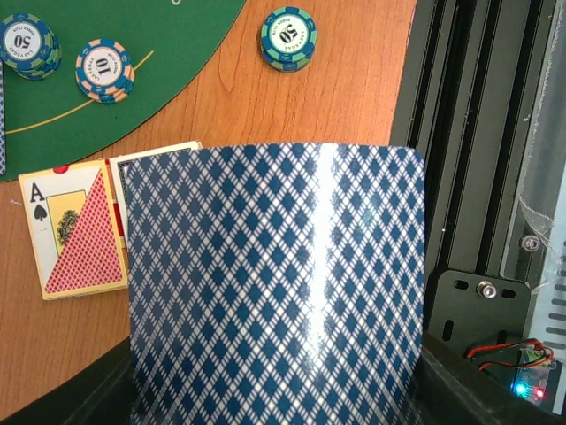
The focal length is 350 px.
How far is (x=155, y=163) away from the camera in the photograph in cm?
6.8

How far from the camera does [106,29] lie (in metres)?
0.260

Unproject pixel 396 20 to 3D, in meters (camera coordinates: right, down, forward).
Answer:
(0.088, -0.145, 0.257)

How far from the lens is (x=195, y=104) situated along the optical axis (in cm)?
26.1

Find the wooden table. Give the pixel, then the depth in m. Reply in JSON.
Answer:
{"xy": [354, 97], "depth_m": 0.259}

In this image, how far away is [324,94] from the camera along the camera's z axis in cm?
25.9

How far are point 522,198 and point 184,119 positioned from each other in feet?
0.859

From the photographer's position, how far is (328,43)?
25.8 centimetres

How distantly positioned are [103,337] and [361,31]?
30.5cm

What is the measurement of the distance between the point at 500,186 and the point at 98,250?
0.985 feet

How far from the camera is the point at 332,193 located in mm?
61

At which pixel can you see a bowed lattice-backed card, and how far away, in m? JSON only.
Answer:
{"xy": [274, 283], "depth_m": 0.059}

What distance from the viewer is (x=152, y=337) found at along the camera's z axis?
67 mm

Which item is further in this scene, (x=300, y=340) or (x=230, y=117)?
(x=230, y=117)

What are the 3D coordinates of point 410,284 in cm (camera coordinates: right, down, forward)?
(2.7, 1.4, 7.1)

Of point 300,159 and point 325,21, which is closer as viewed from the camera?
point 300,159

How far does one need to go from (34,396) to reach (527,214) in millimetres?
403

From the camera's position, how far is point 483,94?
25.8 cm
